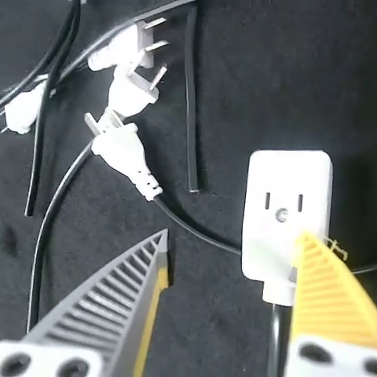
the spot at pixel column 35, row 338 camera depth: 0.08 m
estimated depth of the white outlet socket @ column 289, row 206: 0.13 m
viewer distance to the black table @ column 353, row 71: 0.15 m
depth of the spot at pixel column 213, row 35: 0.18 m
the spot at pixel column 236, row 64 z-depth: 0.17 m
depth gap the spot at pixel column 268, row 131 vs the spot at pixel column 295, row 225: 0.03 m
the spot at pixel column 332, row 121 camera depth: 0.15 m
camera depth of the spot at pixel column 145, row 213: 0.19 m
